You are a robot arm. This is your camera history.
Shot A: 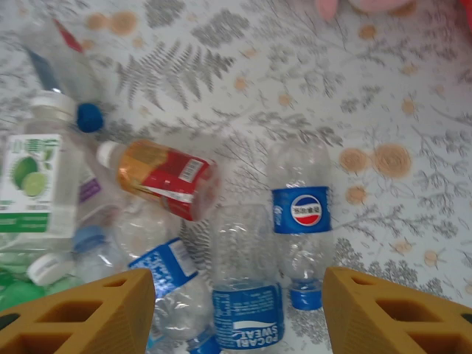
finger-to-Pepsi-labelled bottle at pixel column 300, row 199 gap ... 17.3 centimetres.
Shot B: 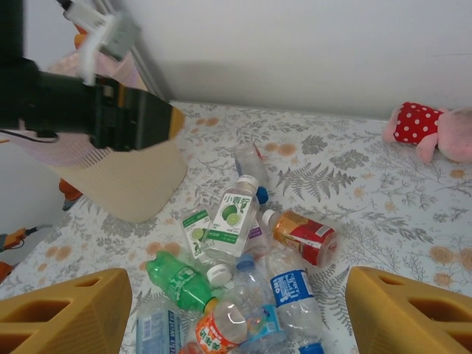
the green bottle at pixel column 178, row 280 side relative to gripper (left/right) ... Left.
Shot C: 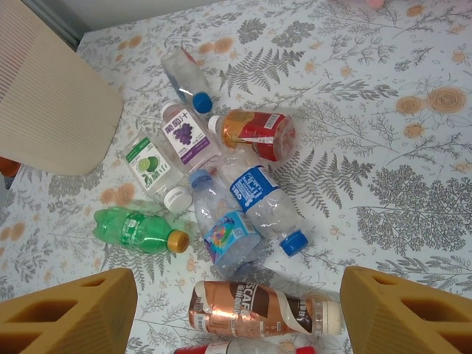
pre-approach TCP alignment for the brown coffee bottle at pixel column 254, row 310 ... Right: 1.8 centimetres / down: 19.1 centimetres.
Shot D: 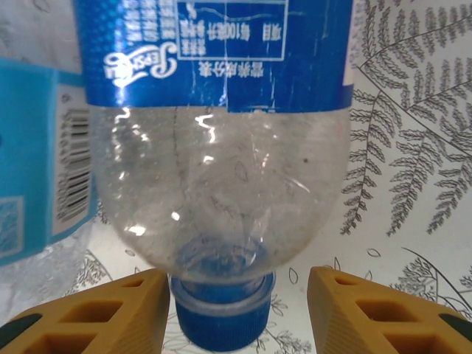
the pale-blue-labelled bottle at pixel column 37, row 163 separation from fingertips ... 6.6 centimetres.
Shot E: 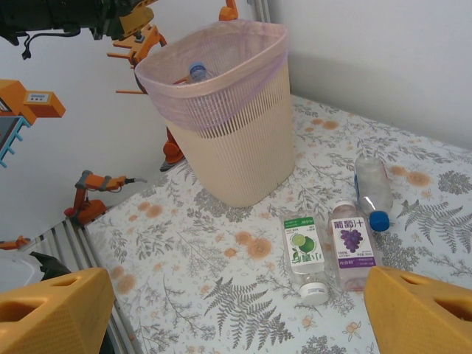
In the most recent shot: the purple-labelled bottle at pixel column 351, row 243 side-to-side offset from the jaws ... Right: 18.1 centimetres.
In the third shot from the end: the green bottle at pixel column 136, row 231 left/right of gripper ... Left.
